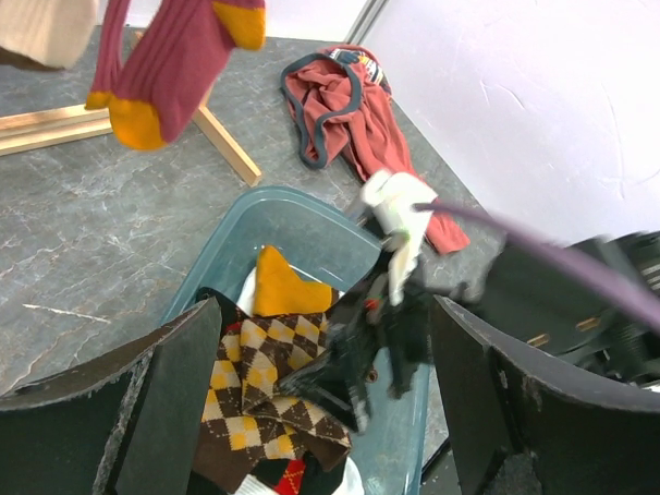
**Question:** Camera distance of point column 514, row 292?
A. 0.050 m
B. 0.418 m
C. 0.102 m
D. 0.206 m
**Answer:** D

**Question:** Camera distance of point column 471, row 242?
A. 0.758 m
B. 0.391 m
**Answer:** A

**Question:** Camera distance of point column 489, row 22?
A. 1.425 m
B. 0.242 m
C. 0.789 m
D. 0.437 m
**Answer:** C

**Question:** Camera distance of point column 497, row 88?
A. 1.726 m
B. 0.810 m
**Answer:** B

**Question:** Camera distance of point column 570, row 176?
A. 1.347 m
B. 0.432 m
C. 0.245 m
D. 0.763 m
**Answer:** D

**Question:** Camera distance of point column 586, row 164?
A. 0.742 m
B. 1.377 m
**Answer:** A

